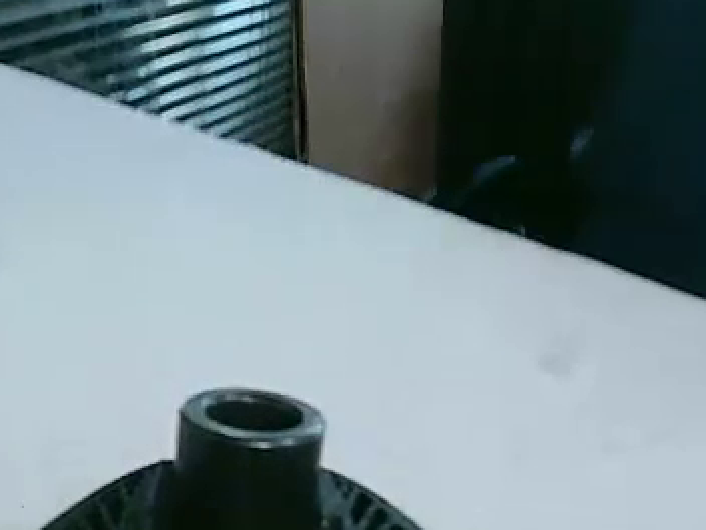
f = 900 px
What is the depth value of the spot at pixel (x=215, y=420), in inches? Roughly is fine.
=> About 5 in.
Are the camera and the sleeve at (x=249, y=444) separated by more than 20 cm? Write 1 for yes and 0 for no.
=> 0
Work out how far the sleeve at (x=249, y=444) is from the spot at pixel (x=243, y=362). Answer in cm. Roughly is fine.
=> Around 25 cm, point to point.
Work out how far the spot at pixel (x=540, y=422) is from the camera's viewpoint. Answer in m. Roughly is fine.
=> It's about 0.34 m away.
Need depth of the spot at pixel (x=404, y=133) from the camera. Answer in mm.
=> The spot at pixel (x=404, y=133) sits about 1941 mm away.
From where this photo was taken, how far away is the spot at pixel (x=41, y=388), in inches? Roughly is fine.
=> I'd say 13 in.
